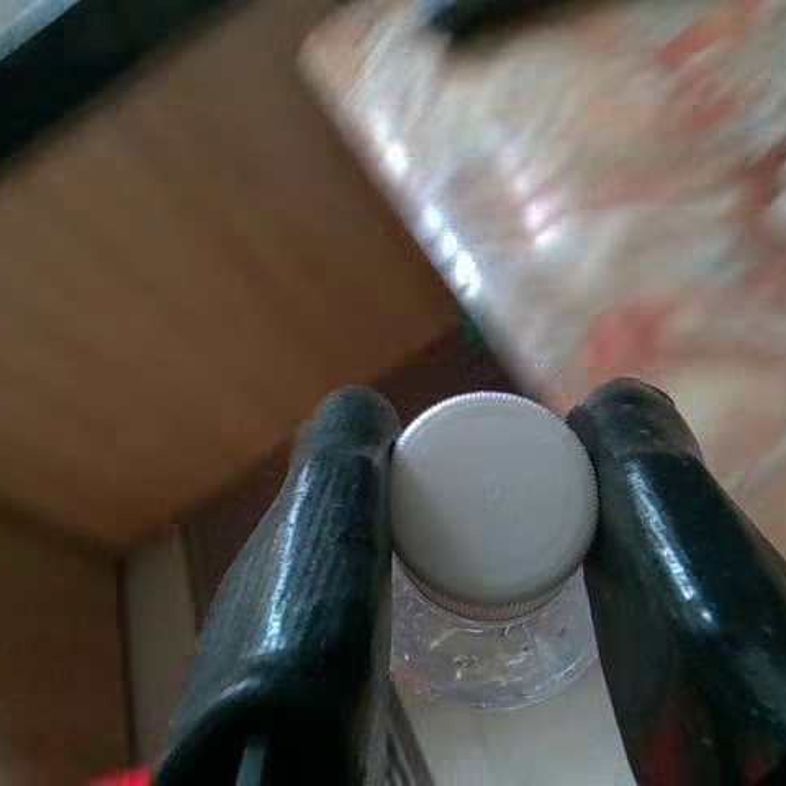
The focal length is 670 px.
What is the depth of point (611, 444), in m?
0.09
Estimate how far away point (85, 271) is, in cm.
99.0
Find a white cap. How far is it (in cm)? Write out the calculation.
Pixel: (493, 495)
Edges: (489, 393), (498, 607)
Span in the image = sqrt((498 - 489)^2 + (607 - 393)^2) = 214 px
True span ≈ 2.8 cm
Depth = focal length * true span / span in the image = 670 * 2.8 / 214 = 8.8 cm
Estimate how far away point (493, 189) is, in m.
0.40
